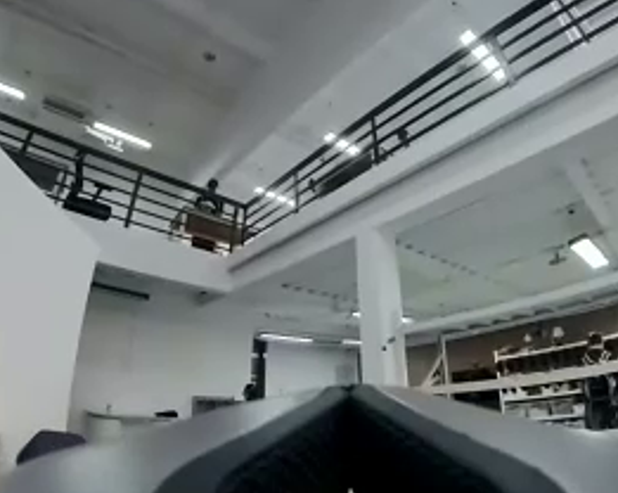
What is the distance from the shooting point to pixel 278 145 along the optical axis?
7338mm

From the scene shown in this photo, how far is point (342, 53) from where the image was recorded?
4.39 metres

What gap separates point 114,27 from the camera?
492.0 cm

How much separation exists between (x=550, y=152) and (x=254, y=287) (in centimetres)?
362.6

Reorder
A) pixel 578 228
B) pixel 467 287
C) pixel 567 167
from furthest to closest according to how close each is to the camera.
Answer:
pixel 467 287
pixel 578 228
pixel 567 167

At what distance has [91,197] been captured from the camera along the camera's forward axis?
406.3cm

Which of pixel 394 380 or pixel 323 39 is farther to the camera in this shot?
pixel 323 39

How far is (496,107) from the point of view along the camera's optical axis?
6.510ft

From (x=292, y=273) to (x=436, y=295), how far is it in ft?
8.73

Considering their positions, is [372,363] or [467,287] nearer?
[372,363]

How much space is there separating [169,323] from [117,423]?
5.058 feet

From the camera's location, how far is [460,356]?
7.18 m

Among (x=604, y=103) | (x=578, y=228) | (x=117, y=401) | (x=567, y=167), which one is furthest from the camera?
(x=117, y=401)

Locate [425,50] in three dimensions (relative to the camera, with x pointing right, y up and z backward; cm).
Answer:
(183.4, 316.9, -507.9)

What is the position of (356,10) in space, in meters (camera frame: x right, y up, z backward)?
(0.586, 3.212, -4.244)

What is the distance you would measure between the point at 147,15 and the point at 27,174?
3144 millimetres

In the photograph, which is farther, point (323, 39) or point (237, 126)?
point (237, 126)

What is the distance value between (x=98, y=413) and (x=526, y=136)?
5.20m

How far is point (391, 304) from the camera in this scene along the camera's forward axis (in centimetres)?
257.1

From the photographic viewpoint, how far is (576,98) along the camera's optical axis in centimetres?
162.8

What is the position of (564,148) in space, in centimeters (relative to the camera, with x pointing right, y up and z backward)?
(149.5, 56.4, -173.4)

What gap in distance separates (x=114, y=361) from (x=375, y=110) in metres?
4.46

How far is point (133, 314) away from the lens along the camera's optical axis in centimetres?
481.3
